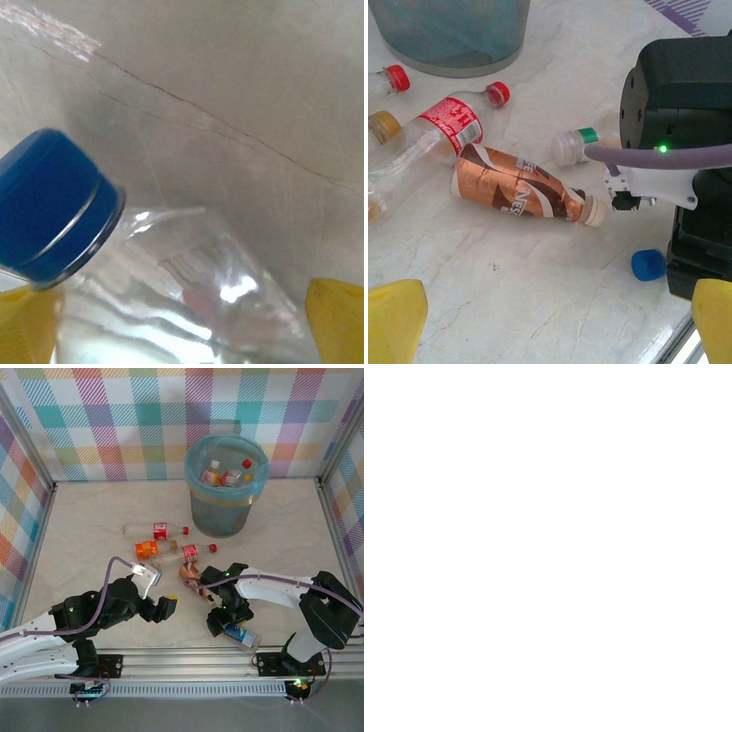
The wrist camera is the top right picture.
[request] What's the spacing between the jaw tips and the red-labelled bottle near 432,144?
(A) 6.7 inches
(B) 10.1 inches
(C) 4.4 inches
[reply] (B) 10.1 inches
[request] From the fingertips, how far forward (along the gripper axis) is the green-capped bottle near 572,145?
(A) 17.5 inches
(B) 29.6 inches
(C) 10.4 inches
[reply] (C) 10.4 inches
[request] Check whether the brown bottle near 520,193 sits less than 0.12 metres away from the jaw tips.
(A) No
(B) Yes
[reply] (A) No
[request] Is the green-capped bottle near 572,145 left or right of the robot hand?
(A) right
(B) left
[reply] (A) right
